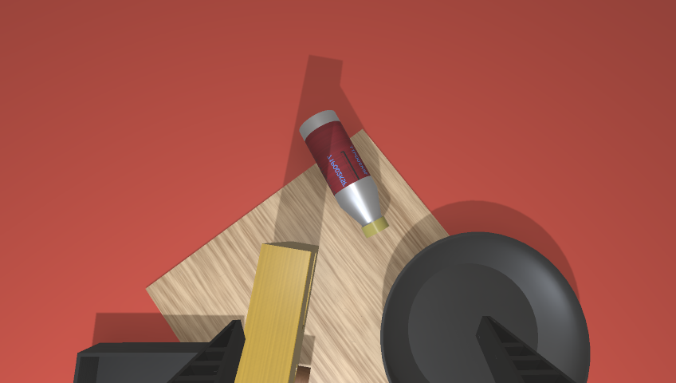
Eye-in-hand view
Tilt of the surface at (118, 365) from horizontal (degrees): 0
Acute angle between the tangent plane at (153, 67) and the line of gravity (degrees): 90
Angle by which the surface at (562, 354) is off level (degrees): 34
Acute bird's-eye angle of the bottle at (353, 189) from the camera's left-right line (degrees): 62
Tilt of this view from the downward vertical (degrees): 9
